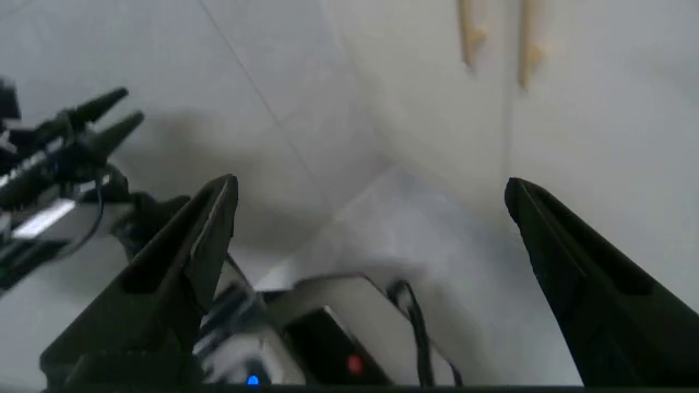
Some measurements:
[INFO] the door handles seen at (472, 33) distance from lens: 0.413 metres.
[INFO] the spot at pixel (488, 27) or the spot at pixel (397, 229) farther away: The spot at pixel (397, 229).
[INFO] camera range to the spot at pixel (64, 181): 0.393 metres.
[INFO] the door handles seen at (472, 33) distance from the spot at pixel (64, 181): 0.491 metres.
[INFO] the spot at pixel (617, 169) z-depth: 0.381 metres.
